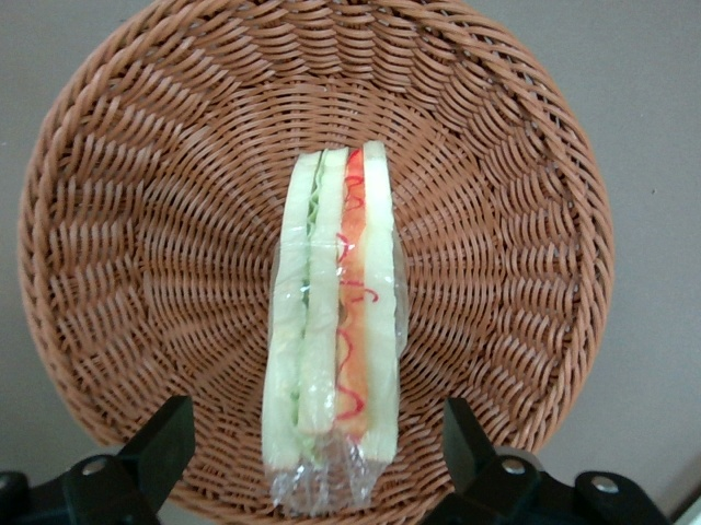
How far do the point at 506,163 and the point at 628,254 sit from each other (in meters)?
0.107

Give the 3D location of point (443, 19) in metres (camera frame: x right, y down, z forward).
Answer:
(0.039, -0.107, 0.182)

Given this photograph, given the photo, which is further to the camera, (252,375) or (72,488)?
(252,375)

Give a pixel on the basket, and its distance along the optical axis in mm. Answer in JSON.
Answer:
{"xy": [133, 220], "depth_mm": 247}

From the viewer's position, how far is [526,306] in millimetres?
235

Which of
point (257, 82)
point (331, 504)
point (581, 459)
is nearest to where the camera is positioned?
point (331, 504)

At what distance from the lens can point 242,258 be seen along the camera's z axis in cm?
25.0

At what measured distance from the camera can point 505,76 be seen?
184 mm

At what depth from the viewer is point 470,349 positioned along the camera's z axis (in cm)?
25.7

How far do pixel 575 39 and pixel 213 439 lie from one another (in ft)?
1.027

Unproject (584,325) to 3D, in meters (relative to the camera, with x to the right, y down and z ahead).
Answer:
(0.111, 0.027, 0.202)

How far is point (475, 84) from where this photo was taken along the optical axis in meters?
0.199

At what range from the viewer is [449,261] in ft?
0.786

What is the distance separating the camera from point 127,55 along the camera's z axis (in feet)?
0.624

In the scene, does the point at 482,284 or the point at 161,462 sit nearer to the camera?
the point at 161,462

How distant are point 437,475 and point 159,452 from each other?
0.168 m

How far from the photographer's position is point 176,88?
214 mm

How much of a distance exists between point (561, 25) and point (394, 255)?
0.170m

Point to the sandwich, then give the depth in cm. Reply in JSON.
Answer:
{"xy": [335, 316], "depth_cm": 16.2}
